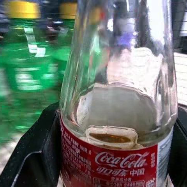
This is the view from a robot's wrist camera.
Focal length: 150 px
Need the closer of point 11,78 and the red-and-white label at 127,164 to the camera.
The red-and-white label at 127,164
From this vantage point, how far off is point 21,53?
About 18.0 cm
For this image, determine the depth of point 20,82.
About 18.7 cm
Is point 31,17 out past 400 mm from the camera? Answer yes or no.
No
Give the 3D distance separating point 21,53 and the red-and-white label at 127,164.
About 17.3 cm
